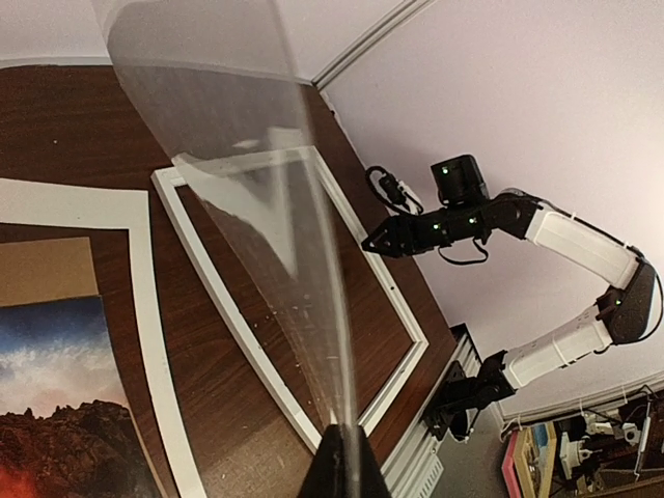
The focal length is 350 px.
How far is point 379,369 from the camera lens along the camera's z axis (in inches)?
21.02

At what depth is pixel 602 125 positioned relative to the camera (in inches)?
20.61

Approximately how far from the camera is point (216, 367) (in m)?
0.348

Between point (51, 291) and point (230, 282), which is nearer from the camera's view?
point (51, 291)

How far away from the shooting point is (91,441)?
22.3 cm

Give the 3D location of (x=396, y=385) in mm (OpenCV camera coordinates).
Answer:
(90, 202, 531)

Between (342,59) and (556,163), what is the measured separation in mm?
546

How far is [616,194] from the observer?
21.46 inches

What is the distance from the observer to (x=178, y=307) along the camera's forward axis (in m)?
0.344

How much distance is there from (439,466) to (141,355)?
525 mm

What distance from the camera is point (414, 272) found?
744 mm

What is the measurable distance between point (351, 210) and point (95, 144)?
1.472 feet

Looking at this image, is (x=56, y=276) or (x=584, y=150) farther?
(x=584, y=150)

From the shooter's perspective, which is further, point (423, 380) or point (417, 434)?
point (423, 380)

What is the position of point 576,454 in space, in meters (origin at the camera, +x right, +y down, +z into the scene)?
(0.931, 0.773, 1.017)

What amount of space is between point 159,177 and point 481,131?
620 mm

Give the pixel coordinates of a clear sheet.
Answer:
(260,156)

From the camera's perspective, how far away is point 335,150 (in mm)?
711
